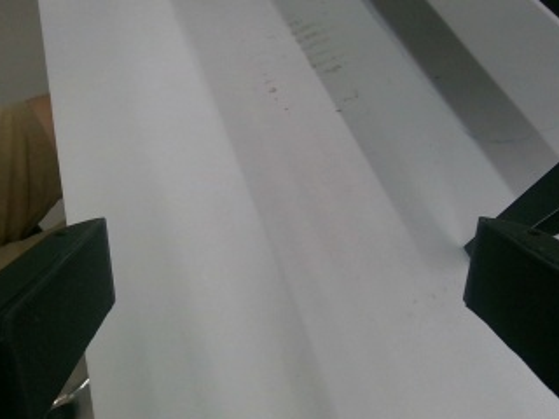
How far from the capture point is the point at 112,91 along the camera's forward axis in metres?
0.38

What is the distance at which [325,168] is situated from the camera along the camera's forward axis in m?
0.33

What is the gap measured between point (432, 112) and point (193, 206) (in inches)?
9.11

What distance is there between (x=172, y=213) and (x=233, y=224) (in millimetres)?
54

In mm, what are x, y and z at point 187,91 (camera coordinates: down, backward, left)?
(-119, -378, 93)

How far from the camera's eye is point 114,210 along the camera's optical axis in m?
0.32

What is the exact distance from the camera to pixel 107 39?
0.42 metres

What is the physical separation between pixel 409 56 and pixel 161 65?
25.4cm

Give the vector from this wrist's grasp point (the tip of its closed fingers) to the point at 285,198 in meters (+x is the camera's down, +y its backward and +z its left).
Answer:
(-0.016, -0.210, -0.004)

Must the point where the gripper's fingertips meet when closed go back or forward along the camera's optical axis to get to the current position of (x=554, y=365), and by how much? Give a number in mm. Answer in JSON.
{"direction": "back", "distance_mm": 37}

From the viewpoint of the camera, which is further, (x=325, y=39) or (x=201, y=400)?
(x=325, y=39)

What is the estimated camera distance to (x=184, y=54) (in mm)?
401

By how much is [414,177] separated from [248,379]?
209 millimetres

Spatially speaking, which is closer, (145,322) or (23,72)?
(145,322)

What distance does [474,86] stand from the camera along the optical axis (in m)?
0.36

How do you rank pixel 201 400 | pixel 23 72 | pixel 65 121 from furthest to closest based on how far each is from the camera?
pixel 23 72 → pixel 65 121 → pixel 201 400

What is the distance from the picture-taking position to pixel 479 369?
267 millimetres

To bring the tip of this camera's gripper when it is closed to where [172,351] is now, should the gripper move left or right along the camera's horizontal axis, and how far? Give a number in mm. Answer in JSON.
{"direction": "left", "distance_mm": 80}

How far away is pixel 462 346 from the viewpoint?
10.76 inches

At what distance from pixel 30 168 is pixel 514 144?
615 mm

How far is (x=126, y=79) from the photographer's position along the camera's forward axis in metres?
0.39

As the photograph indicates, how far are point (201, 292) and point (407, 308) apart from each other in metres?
0.15

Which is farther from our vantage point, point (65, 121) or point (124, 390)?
point (65, 121)

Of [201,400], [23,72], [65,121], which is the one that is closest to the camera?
[201,400]

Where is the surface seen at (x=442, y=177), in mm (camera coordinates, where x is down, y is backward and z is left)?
(-27, -327, -136)

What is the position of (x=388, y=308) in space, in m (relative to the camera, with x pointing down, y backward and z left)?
(0.072, -0.284, -0.079)

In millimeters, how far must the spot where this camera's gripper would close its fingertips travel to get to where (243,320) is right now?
187
